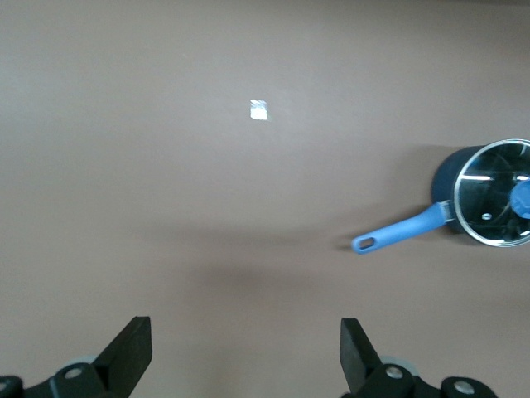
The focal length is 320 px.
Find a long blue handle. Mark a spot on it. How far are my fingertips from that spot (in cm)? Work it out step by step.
Where the fingertips would meet: pixel (247, 324), depth ~ 16.4 cm
Long blue handle: pixel (433, 217), depth ~ 50.4 cm
Forward = object depth - fingertip depth = 50.4 - 16.4 = 34.0 cm
Right of the fingertips ~ 27.2 cm
Down from the fingertips ~ -3.9 cm
Total distance = sqrt(forward**2 + right**2 + down**2) = sqrt(34.0**2 + 27.2**2 + (-3.9)**2) = 43.7 cm
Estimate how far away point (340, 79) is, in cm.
55.8
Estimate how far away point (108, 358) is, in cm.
11.6
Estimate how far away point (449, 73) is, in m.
0.56
